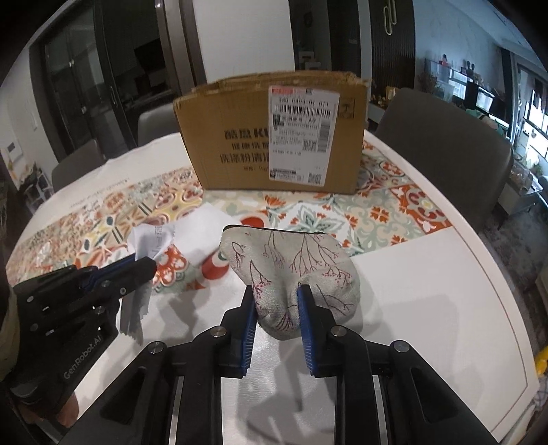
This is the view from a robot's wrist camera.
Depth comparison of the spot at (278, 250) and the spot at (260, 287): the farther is the spot at (278, 250).
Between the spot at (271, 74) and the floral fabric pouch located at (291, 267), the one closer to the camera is the floral fabric pouch located at (291, 267).
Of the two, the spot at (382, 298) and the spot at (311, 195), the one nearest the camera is the spot at (382, 298).
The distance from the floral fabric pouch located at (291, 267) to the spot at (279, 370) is 9 centimeters.
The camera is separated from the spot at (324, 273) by 12 centimeters.
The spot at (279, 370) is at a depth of 14 centimeters.
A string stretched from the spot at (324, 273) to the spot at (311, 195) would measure 17 centimeters.
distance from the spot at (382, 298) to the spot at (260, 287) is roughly 13 centimeters
